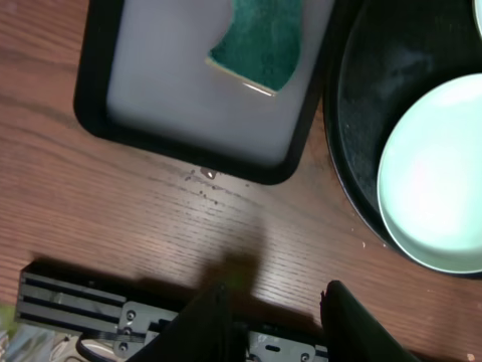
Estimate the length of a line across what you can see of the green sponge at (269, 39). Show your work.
Real size ≈ 5.8 cm
Endpoints: (232, 22), (299, 53)
Size in pixels = √((299 - 232)² + (53 - 22)²) = 74 px
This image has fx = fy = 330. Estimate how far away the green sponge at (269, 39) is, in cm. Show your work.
Depth = focal length · real size / size in pixels = 330 · 5.8 / 74 = 25.9 cm
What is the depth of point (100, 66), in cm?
26.9
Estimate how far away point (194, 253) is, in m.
0.330
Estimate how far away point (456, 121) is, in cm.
29.8
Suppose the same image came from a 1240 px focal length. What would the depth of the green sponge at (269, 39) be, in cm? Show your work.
Depth = focal length · real size / size in pixels = 1240 · 5.8 / 74 = 97.2 cm
